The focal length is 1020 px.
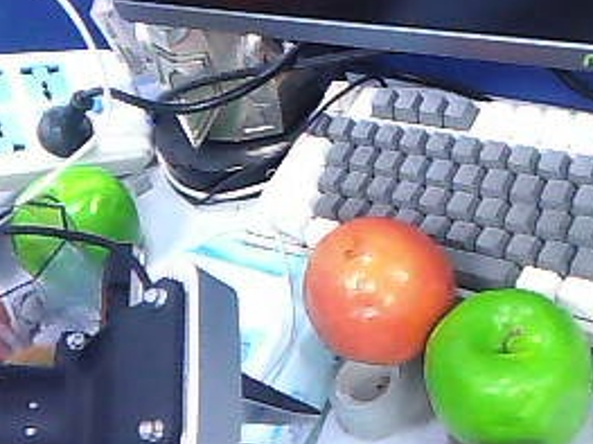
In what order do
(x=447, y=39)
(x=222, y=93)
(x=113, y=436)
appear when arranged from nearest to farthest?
(x=113, y=436), (x=447, y=39), (x=222, y=93)

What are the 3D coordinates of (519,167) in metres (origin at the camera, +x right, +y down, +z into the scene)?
(0.129, -0.031, 0.586)

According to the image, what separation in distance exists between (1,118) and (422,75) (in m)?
0.275

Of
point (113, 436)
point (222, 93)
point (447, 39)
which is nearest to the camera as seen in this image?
point (113, 436)

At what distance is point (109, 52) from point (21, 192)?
11.9 cm

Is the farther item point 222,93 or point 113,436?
point 222,93

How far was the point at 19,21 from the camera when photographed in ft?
2.441

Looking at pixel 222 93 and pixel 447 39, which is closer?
pixel 447 39

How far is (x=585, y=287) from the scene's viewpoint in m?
0.522

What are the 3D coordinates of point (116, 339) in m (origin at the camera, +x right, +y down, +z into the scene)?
(-0.062, 0.040, 0.368)

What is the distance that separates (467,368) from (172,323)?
0.187 m

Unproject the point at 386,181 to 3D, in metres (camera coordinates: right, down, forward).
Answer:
(0.055, -0.025, 0.628)

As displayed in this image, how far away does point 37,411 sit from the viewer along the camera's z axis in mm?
398

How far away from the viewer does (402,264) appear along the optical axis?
0.517 m

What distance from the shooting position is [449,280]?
52.9 centimetres

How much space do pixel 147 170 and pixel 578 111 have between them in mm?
304

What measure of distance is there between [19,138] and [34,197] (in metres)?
0.048

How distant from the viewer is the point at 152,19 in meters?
0.591

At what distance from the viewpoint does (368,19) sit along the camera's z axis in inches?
19.21

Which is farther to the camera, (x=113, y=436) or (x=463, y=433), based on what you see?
(x=463, y=433)

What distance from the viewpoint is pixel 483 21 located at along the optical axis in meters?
0.446

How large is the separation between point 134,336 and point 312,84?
36.0 centimetres

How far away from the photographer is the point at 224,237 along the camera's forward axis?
2.179 feet
